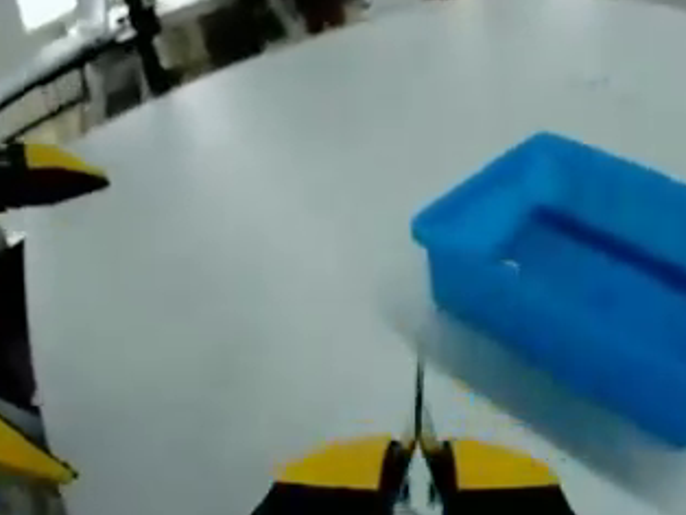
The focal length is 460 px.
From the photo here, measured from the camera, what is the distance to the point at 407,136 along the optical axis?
0.396 metres

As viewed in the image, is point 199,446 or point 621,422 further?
point 199,446

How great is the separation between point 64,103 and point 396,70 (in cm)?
420.7

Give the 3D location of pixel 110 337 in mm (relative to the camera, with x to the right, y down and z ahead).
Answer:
(-154, 55, 275)

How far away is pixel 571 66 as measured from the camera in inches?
18.47

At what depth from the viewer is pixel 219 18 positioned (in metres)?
2.338

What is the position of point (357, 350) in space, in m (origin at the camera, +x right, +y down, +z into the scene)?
(0.007, 0.048, 0.237)

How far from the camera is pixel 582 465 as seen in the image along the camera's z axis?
0.162m

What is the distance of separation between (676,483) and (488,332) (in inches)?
4.67

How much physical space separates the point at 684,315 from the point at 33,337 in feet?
1.383

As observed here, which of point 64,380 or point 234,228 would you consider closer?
point 64,380

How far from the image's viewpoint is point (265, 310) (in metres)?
0.270

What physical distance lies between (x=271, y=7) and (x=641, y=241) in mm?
2291

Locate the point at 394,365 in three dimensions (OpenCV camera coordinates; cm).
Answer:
(2.4, 5.4, 22.5)

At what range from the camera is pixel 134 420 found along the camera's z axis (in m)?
0.224

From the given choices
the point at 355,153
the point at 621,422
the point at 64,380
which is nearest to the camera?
the point at 621,422

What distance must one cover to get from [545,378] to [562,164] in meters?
0.134

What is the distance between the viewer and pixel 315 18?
2.361 meters

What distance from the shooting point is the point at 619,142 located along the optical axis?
1.087 ft

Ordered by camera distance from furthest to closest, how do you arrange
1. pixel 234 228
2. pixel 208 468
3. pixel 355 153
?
pixel 355 153
pixel 234 228
pixel 208 468

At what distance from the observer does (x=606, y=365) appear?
161 mm

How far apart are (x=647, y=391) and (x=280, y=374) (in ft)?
0.566

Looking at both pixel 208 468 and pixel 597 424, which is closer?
pixel 597 424
